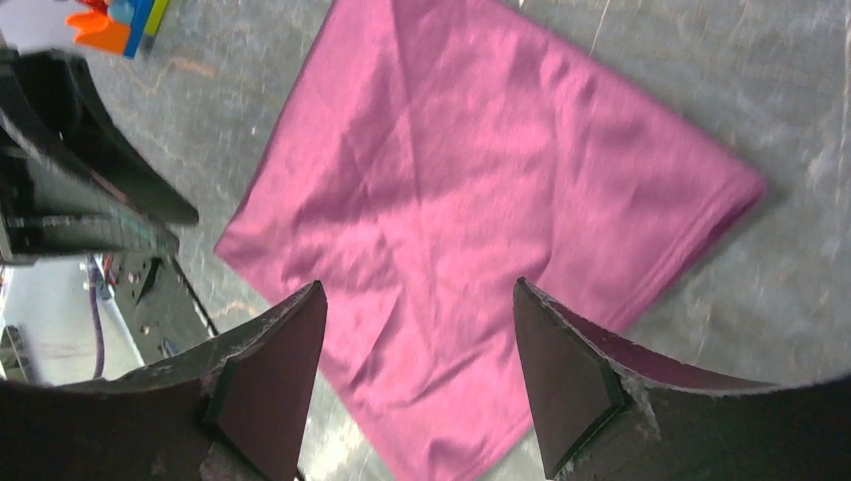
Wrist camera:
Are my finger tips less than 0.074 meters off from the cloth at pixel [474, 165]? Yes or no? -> No.
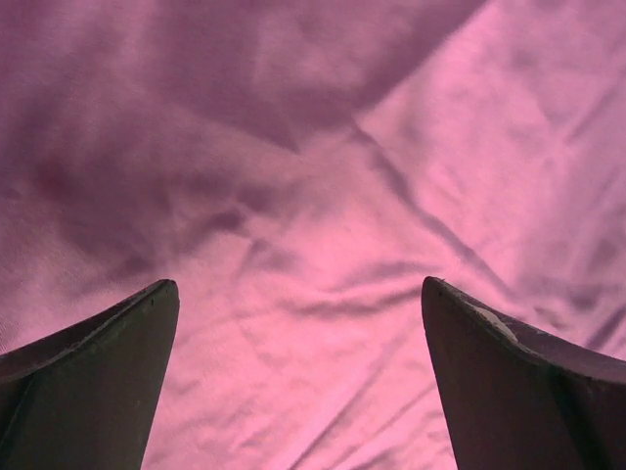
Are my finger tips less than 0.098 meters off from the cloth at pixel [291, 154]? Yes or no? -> Yes.
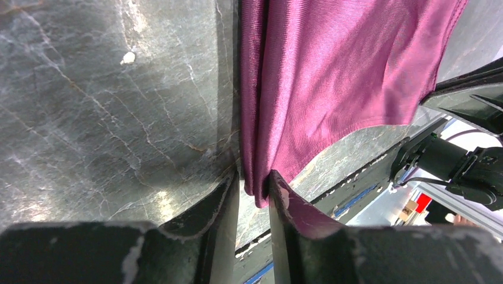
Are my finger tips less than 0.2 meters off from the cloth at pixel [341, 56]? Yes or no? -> Yes.
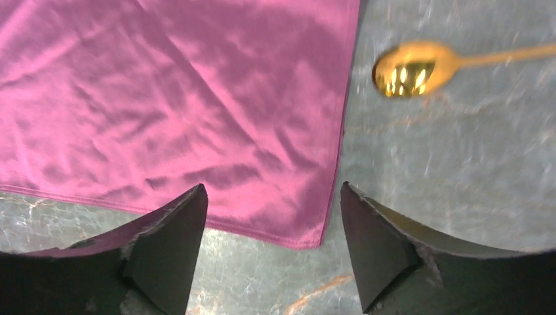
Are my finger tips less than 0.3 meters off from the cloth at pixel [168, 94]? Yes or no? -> Yes.
